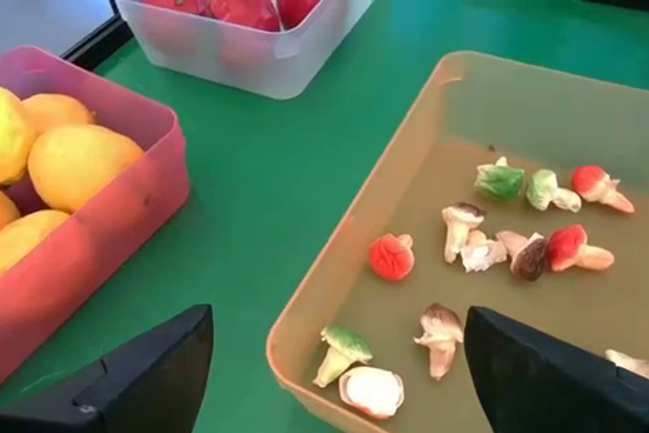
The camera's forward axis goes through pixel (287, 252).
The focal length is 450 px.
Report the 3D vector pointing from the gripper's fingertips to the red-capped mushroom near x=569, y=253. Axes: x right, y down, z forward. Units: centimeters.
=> (15.8, -1.8, 15.3)
